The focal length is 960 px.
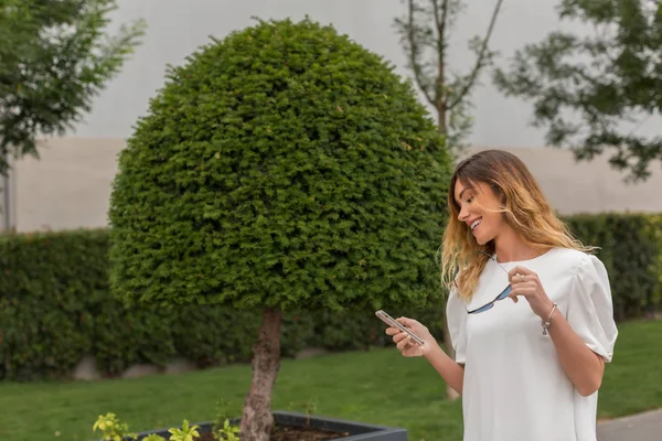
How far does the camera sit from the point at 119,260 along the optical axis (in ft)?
18.6

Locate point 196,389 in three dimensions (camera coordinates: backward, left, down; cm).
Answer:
(-1011, 141, 178)

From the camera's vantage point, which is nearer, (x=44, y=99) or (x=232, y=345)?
(x=44, y=99)

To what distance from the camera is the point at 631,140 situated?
11.5 metres

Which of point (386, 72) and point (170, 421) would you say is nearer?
point (386, 72)

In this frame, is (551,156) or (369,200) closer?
(369,200)

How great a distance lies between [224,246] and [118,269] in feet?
2.74

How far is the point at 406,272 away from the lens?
528cm

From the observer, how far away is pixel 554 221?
2.91 m

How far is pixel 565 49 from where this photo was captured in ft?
39.3

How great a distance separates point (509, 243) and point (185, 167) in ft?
9.44

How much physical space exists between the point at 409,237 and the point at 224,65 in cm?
147

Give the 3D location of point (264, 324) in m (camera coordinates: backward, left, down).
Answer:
(-6.11, 0.42, 0.66)

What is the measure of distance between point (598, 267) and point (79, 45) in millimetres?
7585

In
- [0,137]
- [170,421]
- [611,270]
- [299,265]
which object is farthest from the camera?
[611,270]

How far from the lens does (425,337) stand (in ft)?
9.84

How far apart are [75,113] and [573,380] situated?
25.7 feet

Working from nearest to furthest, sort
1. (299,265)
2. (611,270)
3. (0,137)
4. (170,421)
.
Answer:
(299,265) < (170,421) < (0,137) < (611,270)

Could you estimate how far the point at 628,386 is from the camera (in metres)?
9.68

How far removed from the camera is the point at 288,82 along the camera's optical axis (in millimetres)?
5387

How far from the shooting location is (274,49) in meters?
5.57

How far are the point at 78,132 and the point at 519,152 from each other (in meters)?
7.17

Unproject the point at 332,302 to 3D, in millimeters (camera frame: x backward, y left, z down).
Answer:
(-5160, -9, 441)
